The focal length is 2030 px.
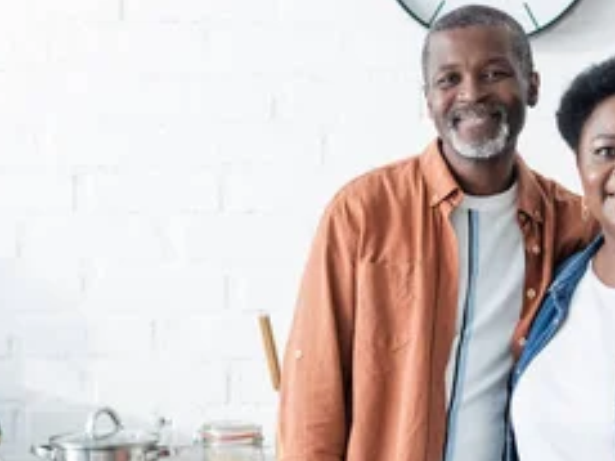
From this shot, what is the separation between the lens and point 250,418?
3.12 metres

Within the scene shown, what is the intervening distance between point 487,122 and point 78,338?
982 millimetres

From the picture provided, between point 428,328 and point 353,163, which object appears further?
point 353,163

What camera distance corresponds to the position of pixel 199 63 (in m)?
3.07

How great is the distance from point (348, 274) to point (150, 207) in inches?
28.4

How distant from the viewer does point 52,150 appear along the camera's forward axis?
122 inches

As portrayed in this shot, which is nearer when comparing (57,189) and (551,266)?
(551,266)

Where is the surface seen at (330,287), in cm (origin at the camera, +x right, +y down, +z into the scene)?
(3, 7, 244)

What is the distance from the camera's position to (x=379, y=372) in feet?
7.95

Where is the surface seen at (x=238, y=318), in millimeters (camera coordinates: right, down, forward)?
(-106, 133, 3101)

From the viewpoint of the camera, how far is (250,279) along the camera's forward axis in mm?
3092

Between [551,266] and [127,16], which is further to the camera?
[127,16]

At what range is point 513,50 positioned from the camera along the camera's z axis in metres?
2.40

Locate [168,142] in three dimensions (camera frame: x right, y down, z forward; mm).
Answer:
(-210, -132, 3082)

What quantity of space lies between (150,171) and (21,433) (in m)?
0.45

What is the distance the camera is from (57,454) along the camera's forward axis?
2807mm

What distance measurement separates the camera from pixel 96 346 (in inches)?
123

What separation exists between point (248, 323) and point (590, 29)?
682 millimetres

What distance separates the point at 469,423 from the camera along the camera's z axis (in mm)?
2382

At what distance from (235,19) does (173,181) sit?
0.26 metres

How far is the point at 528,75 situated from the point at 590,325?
0.36 metres
